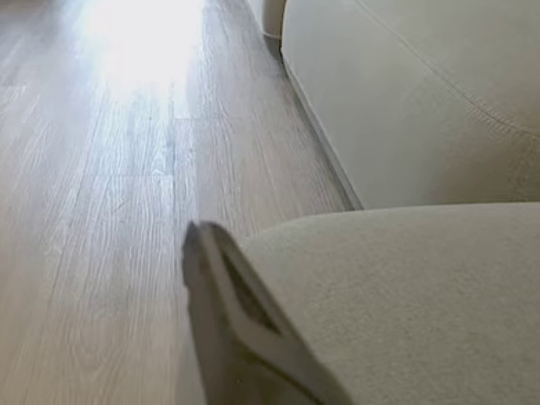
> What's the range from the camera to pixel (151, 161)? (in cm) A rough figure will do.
140
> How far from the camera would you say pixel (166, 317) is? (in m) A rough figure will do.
0.96
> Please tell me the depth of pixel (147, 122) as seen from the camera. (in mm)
1577
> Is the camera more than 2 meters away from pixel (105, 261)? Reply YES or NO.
NO
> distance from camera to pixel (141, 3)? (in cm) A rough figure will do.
269
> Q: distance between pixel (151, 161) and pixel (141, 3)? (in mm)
1491
